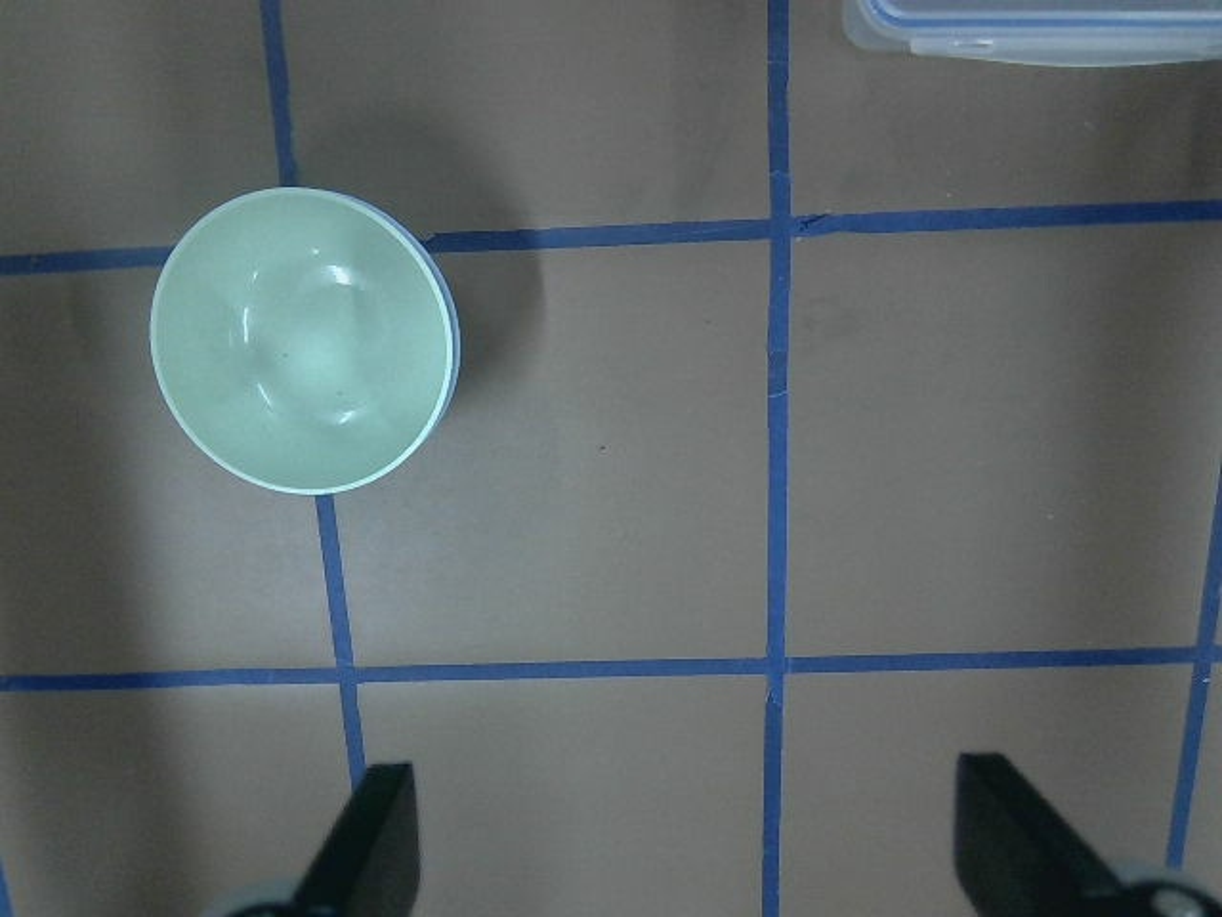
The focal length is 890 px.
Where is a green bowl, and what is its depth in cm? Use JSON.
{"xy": [302, 329], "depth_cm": 45.4}
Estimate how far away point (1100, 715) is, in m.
0.506
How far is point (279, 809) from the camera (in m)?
0.539
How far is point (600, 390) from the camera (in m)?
0.469
